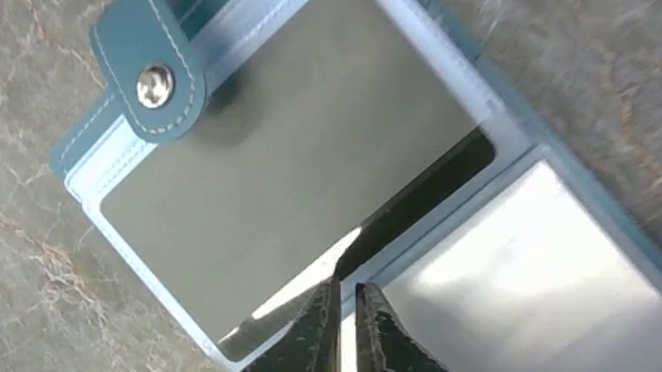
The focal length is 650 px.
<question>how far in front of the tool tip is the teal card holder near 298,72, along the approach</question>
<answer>1.5 inches</answer>
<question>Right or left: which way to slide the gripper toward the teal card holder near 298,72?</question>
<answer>left</answer>
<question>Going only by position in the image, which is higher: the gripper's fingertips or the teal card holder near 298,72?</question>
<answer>the teal card holder near 298,72</answer>
